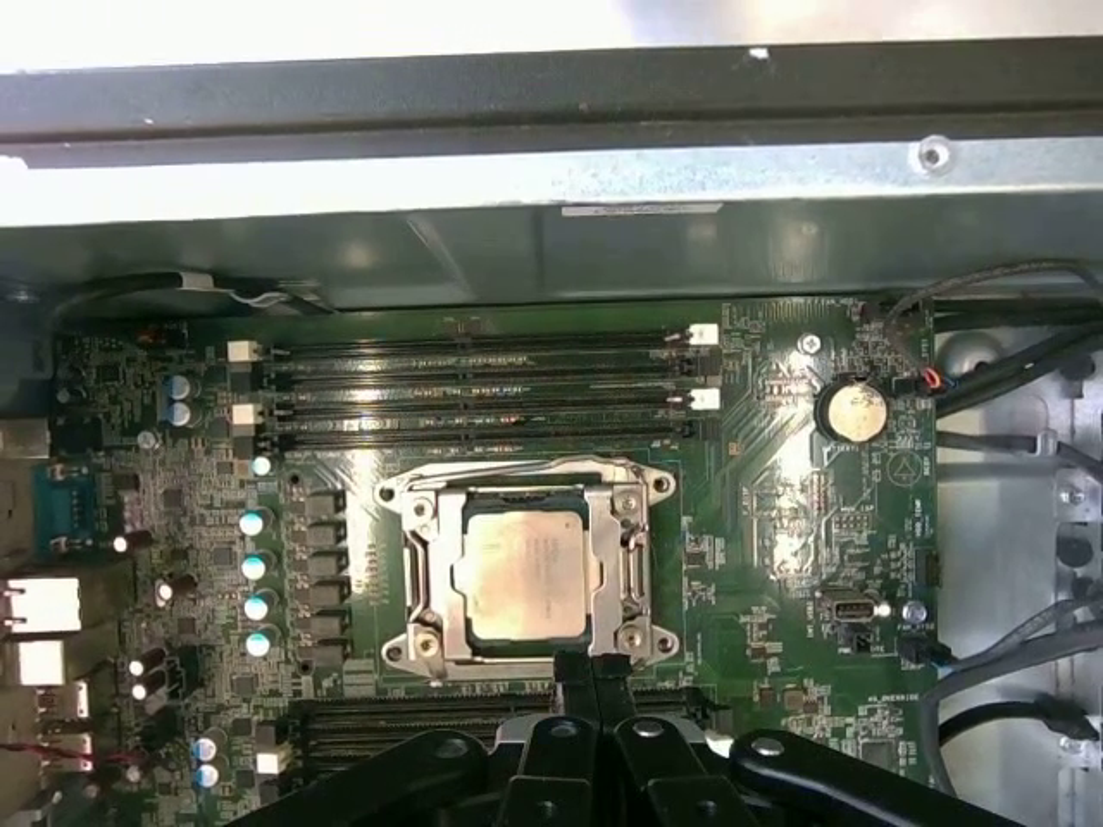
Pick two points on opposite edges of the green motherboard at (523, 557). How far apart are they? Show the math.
Physical size ~ 27.8 cm
Edges: (136, 574), (933, 540)
Size in the image = sqrt((933 - 136)**2 + (574 - 540)**2) = 798 px
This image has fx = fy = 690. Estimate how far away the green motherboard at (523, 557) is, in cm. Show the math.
Depth = focal length * physical size / size in the image = 690 * 27.8 / 798 = 24.0 cm
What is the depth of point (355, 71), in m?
0.083
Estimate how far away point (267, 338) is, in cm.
23.2
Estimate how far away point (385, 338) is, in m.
0.232
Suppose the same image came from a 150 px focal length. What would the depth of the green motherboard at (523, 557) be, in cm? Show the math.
Depth = focal length * physical size / size in the image = 150 * 27.8 / 798 = 5.2 cm
